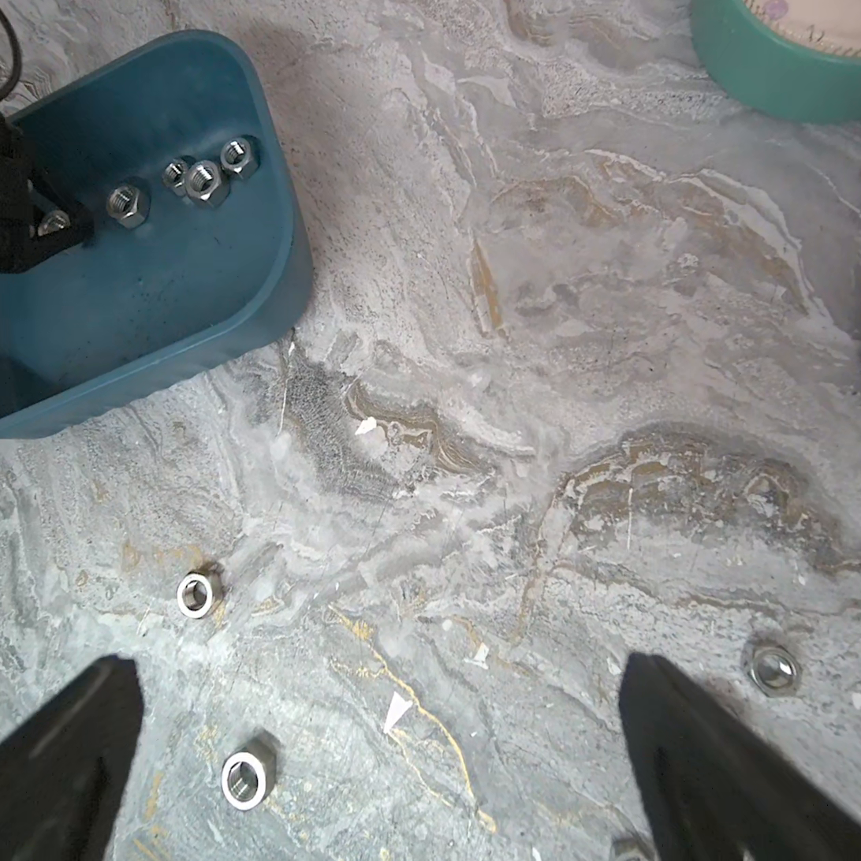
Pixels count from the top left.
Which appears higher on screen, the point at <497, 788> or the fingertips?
the fingertips
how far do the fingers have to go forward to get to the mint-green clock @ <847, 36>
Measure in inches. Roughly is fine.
9
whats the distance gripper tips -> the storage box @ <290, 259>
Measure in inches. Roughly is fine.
8
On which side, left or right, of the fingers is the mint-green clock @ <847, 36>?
right
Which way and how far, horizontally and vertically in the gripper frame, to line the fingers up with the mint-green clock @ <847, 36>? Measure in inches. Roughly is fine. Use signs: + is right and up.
(8, 4)
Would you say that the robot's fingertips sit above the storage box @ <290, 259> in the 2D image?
no
